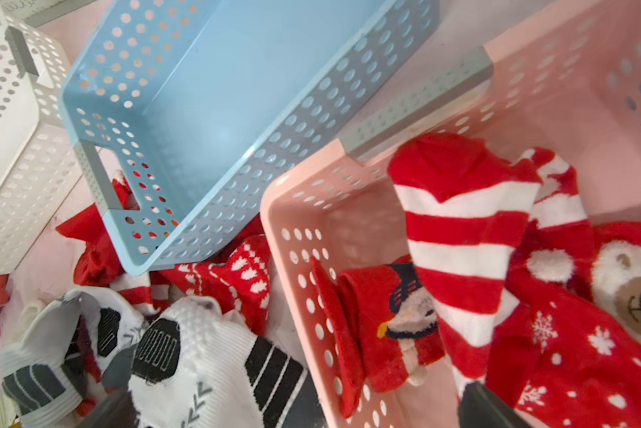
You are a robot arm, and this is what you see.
Query: If a left-to-right scan line sweeps across the photo, does it pass the gripper after or before the red-and-white striped sock near 465,194?
Result: Before
Query: Pushing the pink basket near 620,80 rightward: does that bring it nearer the image centre?
Result: No
Query: Suppose the red-and-white striped sock near 465,194 stays put and the gripper edges right from the camera's view. Does the gap between them shrink?
Result: Yes
